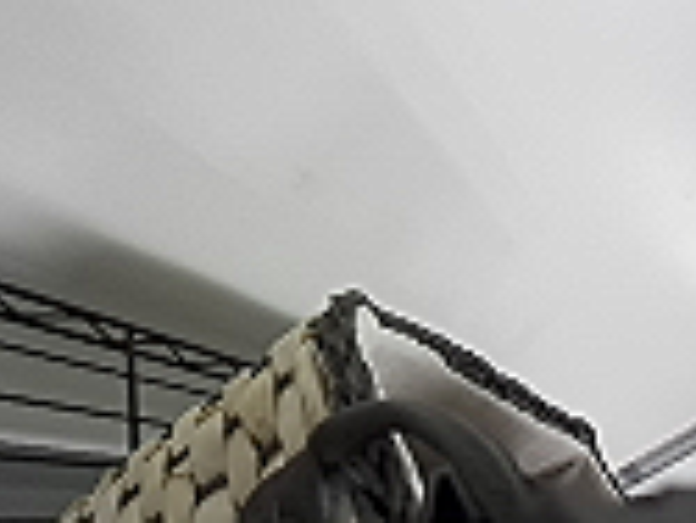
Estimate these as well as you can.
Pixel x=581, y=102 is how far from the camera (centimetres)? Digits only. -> 41.7
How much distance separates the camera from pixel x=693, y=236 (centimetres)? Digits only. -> 62.6
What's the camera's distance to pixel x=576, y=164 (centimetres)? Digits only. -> 46.7
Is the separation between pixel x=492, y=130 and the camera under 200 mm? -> no
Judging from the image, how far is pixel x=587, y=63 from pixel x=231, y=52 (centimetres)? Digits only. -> 27.9
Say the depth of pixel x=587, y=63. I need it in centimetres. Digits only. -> 39.3
